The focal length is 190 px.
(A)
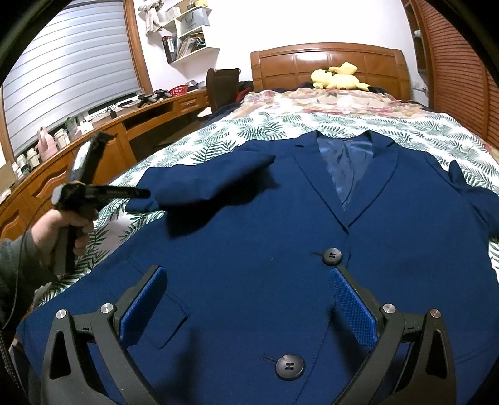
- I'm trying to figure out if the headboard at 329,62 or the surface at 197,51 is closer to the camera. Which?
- The headboard at 329,62 is in front.
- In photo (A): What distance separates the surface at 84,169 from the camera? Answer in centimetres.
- 20.7 cm, roughly.
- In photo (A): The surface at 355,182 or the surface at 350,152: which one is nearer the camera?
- Should be the surface at 355,182.
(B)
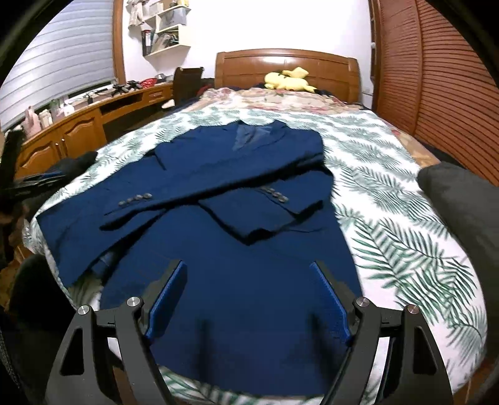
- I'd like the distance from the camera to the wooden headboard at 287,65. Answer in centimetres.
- Maybe 142.4 cm.
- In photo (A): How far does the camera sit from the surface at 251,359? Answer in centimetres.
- The camera is 11.0 cm from the surface at 251,359.
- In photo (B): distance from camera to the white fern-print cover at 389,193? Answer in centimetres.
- Approximately 25.0 cm.
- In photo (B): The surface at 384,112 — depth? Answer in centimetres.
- I'd say 105.2 cm.
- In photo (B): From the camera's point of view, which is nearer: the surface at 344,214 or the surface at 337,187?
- The surface at 344,214, it seems.
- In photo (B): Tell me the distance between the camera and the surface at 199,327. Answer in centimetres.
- I'd say 11.2 cm.
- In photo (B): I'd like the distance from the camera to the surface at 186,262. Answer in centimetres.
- About 15.6 cm.
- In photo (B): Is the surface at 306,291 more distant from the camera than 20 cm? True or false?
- false
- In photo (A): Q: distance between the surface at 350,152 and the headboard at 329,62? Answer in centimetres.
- Around 145.4 cm, point to point.
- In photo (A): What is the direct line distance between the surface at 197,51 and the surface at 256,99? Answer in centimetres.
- roughly 95.5 cm
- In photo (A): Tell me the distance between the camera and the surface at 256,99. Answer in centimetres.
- The depth is 129.4 cm.
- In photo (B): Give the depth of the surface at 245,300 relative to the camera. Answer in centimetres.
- I'd estimate 12.8 cm.
